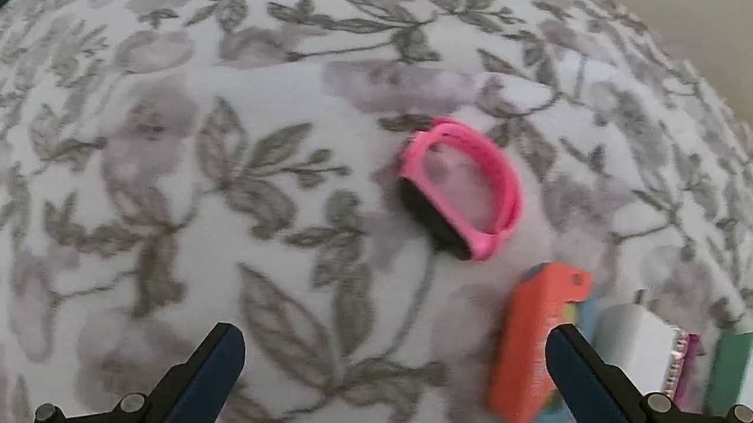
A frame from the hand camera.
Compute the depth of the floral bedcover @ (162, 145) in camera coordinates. 152 mm.
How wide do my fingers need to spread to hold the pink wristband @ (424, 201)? 60 mm.
